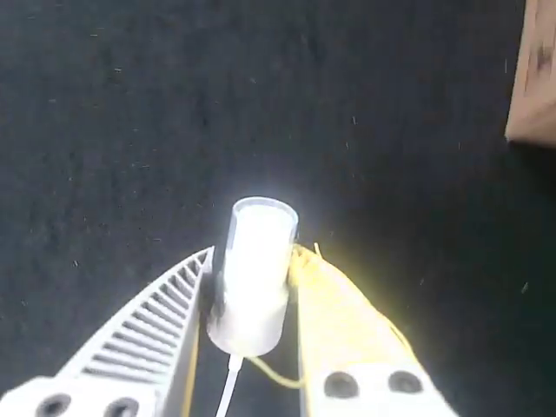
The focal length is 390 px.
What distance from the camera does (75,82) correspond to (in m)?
0.248

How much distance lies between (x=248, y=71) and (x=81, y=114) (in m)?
0.107

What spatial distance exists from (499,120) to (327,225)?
101 millimetres

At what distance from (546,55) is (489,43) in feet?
0.135

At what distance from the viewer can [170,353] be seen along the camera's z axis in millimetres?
86

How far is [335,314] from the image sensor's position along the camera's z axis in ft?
0.329

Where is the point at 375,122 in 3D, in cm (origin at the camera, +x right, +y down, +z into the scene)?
(5.8, -4.4, 21.2)

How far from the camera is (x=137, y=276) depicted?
0.227 meters

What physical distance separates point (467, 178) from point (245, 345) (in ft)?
0.473

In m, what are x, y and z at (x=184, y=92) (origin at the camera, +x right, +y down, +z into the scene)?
(-0.049, -0.067, 0.234)

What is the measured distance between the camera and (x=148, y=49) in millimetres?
241

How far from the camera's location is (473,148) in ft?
0.660

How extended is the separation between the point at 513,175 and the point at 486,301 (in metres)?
0.064

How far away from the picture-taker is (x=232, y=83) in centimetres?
22.9

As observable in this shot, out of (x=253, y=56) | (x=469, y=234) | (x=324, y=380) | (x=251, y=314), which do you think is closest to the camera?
(x=324, y=380)

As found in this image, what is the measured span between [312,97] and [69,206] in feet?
0.518

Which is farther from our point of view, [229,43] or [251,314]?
[229,43]

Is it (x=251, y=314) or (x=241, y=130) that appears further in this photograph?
(x=241, y=130)

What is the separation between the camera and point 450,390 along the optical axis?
0.629ft

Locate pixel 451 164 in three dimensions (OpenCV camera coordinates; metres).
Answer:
(0.094, -0.021, 0.202)

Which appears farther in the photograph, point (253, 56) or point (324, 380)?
point (253, 56)

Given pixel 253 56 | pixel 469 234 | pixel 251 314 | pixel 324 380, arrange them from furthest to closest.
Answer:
pixel 253 56
pixel 469 234
pixel 251 314
pixel 324 380

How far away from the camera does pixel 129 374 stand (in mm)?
80
